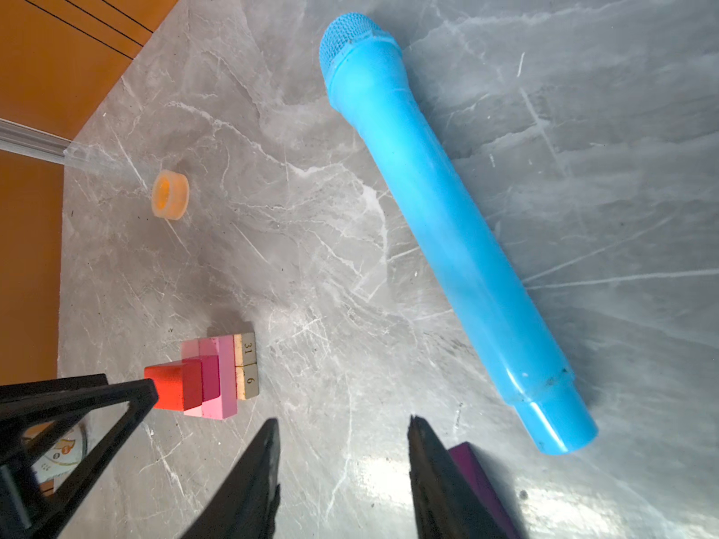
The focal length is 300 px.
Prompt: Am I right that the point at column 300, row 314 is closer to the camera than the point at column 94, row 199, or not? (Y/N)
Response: Y

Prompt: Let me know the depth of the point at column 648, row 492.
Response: Depth: 13.1 centimetres.

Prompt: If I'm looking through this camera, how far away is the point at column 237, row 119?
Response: The point at column 237, row 119 sits about 29.2 centimetres away.

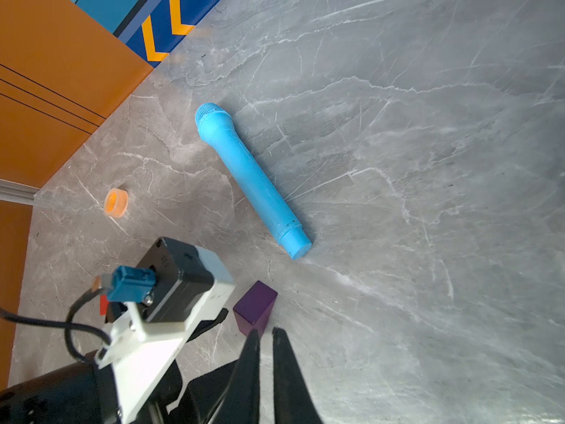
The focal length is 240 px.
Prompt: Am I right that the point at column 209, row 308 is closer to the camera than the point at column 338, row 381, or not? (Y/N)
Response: Y

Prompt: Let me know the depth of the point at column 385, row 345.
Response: Depth: 20.8 centimetres.

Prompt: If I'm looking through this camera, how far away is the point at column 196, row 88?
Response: The point at column 196, row 88 sits about 40.1 centimetres away.

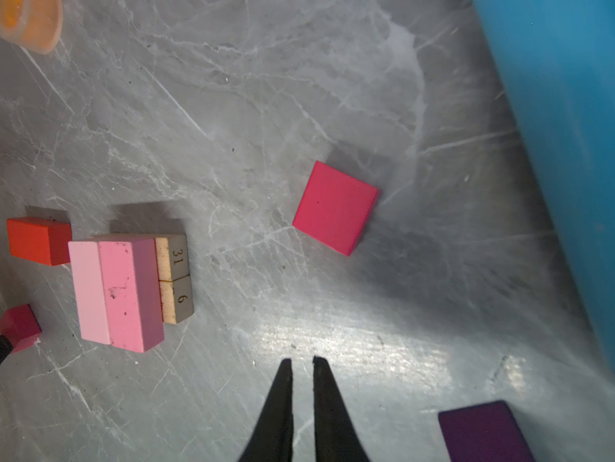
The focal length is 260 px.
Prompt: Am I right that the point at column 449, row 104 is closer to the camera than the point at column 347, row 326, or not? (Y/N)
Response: Y

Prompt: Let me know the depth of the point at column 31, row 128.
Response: Depth: 21.0 centimetres.

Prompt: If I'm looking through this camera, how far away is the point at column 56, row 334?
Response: The point at column 56, row 334 sits about 23.3 centimetres away.

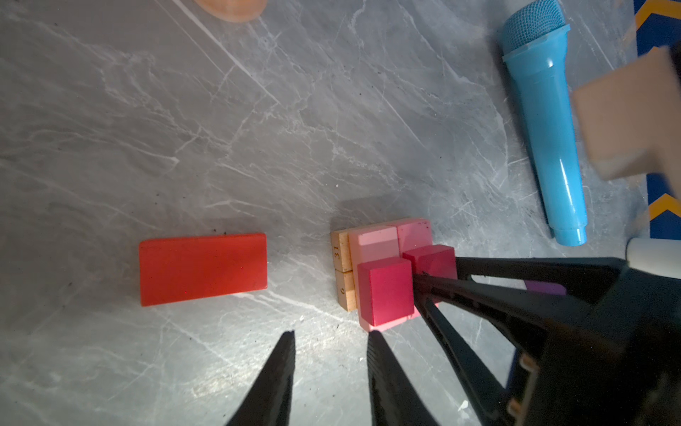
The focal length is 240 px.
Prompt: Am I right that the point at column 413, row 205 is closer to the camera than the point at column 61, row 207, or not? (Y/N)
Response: N

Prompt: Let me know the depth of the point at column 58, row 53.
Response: Depth: 11.6 centimetres.

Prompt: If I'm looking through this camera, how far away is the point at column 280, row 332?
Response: The point at column 280, row 332 sits about 15.6 centimetres away.

